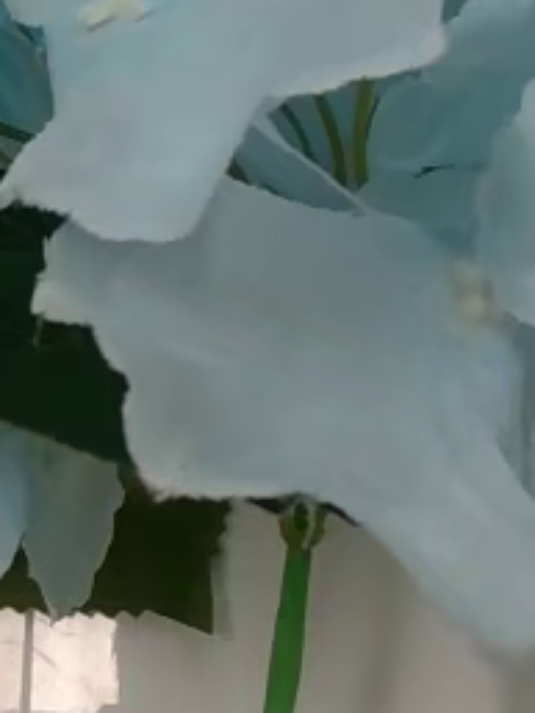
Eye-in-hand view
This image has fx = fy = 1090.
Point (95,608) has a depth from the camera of 19.7 centimetres.
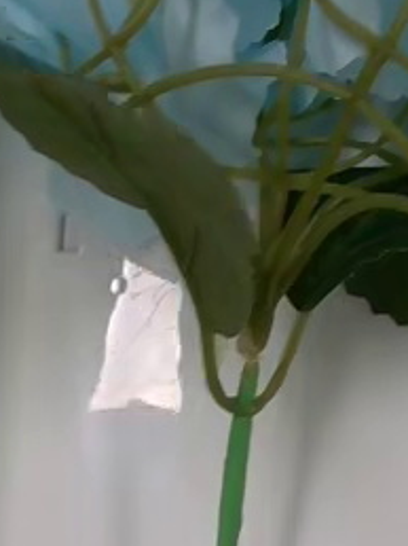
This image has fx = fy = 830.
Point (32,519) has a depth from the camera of 18.7 centimetres.
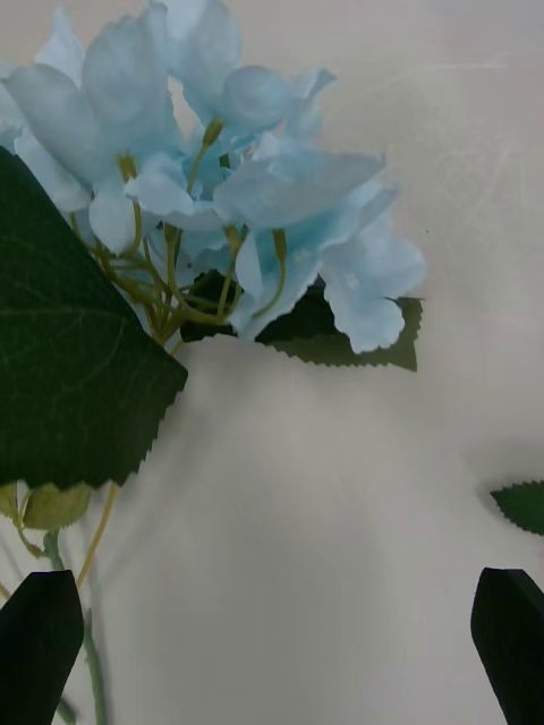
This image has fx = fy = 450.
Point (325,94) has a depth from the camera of 18.8 centimetres.
